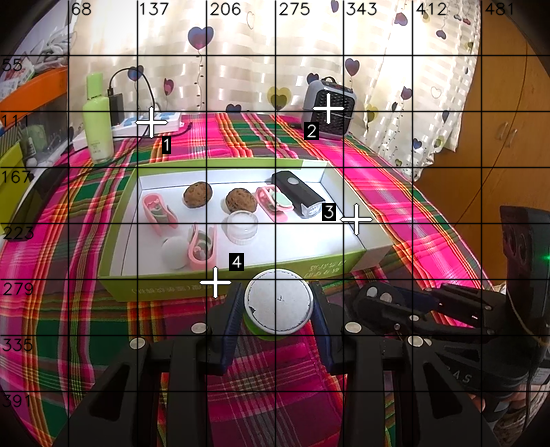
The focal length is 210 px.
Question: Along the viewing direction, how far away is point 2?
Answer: 38.6 cm

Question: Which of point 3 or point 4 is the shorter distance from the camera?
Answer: point 4

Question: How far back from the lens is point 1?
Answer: 31.7 cm

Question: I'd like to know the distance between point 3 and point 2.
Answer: 30.1 cm

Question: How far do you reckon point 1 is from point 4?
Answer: 36.5 cm

